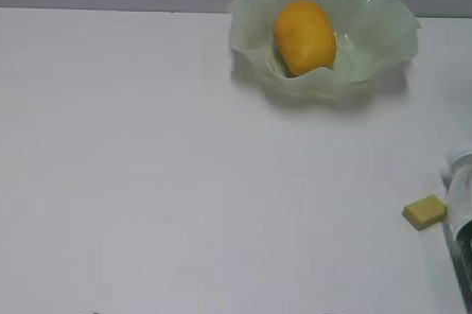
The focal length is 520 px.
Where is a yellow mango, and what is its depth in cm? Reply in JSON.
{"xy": [301, 30], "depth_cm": 56.3}
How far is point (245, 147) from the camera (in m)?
0.51
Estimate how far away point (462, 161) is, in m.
0.45
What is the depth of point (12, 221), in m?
0.45
